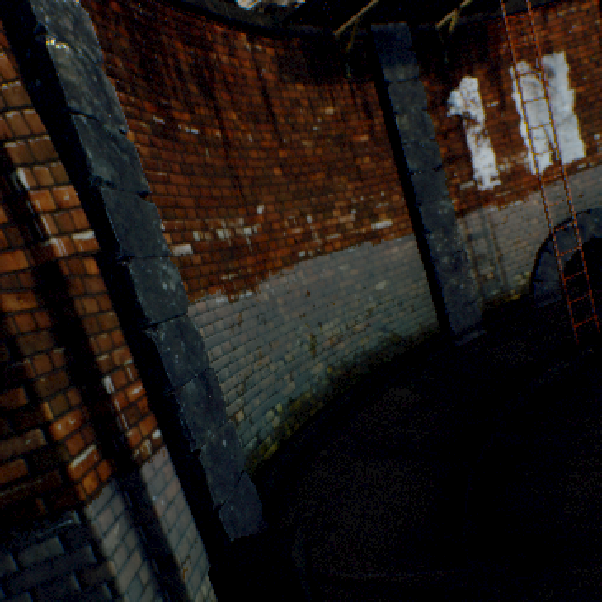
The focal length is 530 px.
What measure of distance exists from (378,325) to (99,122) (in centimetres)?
450

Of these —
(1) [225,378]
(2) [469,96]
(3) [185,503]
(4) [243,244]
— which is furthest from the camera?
(2) [469,96]

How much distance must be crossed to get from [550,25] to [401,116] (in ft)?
10.4

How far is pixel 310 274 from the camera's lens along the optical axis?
19.7 feet

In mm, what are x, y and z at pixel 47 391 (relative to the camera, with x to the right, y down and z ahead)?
(-1079, 386, 2130)

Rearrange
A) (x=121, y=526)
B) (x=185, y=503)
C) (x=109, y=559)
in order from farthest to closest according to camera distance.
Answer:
1. (x=185, y=503)
2. (x=121, y=526)
3. (x=109, y=559)

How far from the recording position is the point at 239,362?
442 cm

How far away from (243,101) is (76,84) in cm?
291

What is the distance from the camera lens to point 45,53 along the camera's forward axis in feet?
9.23

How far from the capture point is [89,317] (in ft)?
7.94

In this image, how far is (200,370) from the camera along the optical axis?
10.9 ft

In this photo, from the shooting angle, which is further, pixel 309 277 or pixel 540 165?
pixel 540 165

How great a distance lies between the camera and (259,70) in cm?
607

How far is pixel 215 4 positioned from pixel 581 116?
20.1 ft

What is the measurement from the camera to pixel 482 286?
325 inches

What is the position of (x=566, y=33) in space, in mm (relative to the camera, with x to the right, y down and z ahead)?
(3896, -3859, 8896)

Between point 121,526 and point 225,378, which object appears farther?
point 225,378

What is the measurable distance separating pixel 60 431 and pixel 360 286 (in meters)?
4.97

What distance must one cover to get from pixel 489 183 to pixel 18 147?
7.39m

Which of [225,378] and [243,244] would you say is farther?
[243,244]

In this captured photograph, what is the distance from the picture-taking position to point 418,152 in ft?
24.8

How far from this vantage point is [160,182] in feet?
13.4

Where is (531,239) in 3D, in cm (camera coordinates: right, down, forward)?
(353, -86, 868)
